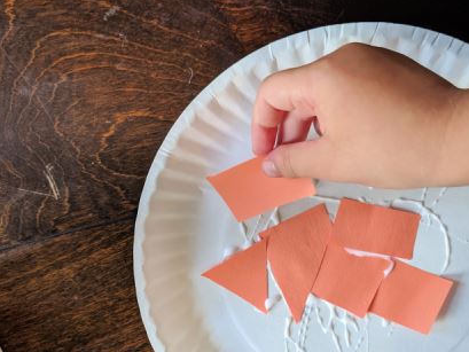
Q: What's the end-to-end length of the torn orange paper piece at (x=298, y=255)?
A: About 0.056 m
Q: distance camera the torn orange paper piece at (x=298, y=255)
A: About 0.514 m
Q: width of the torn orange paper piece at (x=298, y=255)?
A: About 0.032 m
